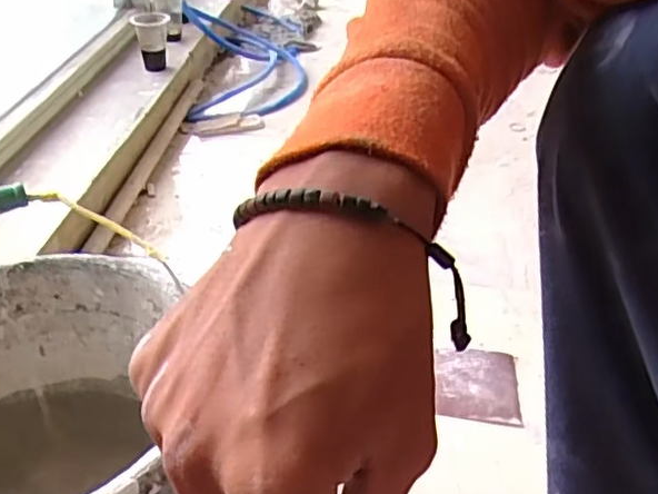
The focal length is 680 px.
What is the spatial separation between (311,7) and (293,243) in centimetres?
176.2

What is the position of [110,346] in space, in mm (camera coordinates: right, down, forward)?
(-191, 87, 574)

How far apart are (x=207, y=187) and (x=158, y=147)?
0.471 feet

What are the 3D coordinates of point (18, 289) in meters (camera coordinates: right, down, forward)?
(-0.255, 0.035, 0.536)

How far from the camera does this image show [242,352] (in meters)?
0.182

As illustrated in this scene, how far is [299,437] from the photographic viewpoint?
0.548ft

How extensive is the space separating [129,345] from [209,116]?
0.821m

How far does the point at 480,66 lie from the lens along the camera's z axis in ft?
0.885

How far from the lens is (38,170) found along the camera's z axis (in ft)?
3.141

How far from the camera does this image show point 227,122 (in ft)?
4.225

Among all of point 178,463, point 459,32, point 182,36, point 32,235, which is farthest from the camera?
point 182,36

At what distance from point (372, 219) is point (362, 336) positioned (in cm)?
3.5

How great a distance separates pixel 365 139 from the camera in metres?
0.211

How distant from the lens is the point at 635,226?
0.306 meters

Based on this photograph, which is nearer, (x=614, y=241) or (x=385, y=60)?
(x=385, y=60)

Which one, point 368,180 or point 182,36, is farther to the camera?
point 182,36

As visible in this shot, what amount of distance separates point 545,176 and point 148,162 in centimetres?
89.0

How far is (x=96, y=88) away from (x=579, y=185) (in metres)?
1.076

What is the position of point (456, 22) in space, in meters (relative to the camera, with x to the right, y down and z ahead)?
(0.049, -0.088, 0.275)

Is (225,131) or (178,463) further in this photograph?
(225,131)

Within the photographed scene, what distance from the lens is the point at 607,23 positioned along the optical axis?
0.312 metres

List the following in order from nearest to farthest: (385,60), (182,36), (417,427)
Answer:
(417,427), (385,60), (182,36)

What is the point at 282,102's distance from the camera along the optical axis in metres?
1.350
